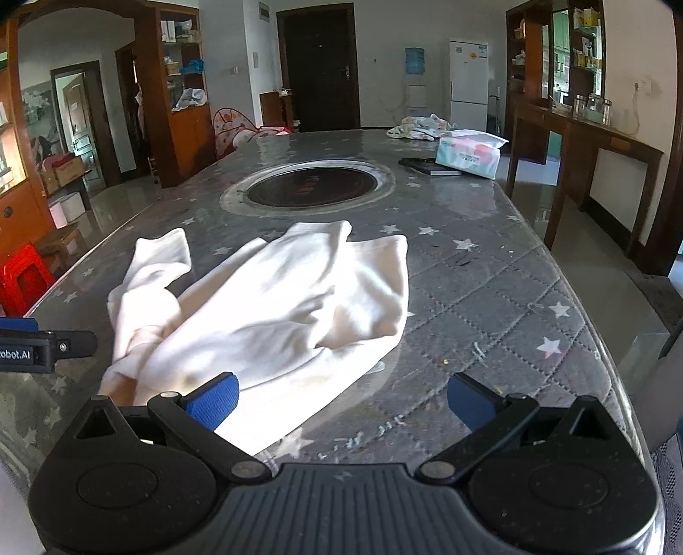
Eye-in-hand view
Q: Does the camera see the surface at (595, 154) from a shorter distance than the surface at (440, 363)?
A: No.
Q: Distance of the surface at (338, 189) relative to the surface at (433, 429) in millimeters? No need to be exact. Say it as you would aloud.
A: Four hundred thirty-one millimetres.
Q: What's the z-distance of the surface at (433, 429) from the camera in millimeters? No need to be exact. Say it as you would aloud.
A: One hundred seventy-four millimetres.
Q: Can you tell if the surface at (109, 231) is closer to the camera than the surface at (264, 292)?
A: No.
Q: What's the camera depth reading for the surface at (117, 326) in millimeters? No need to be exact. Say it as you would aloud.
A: One hundred seventy-two millimetres.
